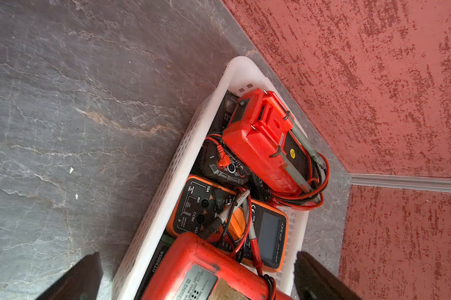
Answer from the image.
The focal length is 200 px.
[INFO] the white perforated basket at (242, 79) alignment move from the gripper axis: Right 0.064 meters / up 0.045 meters
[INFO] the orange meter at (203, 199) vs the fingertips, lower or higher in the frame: Higher
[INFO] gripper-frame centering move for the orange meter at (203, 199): Right 0.009 meters / down 0.078 meters
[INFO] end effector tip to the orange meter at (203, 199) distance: 0.157 meters
